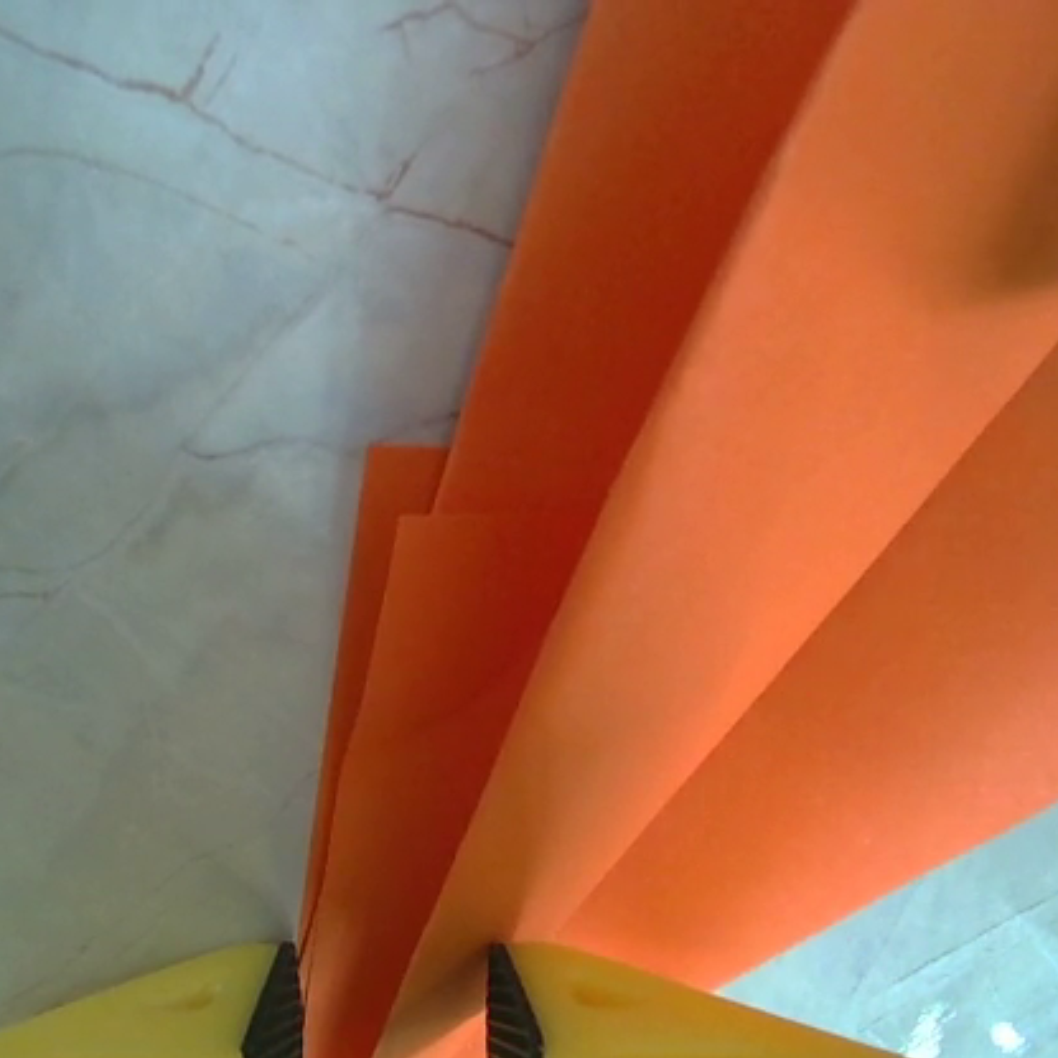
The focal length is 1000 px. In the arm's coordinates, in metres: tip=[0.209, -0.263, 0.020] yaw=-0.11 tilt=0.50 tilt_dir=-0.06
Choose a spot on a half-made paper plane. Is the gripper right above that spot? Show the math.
Half-made paper plane: at (731, 509)
Going straight down, the gripper lands at: (392, 990)
Gap right in the image ~ 0.029 m
Gap up in the image ~ 0.043 m
Image right, in the arm's axes = (cos(yaw), sin(yaw)) = (cos(-0.11), sin(-0.11)) = (0.994, -0.110)
Image up, in the arm's axes = (-sin(yaw), cos(yaw)) = (0.110, 0.994)
Move = gap right * image right + gap up * image up = 0.029 * (0.994, -0.110) + 0.043 * (0.110, 0.994) = (0.034, 0.040) m
Goal = tip + move = (0.209, -0.263) + (0.034, 0.040) = (0.243, -0.223) m
Length of the move = sqrt(0.034**2 + 0.040**2) = 0.052 m
Lined up (within 0.02 m)? 0.052 >= 0.02, so no
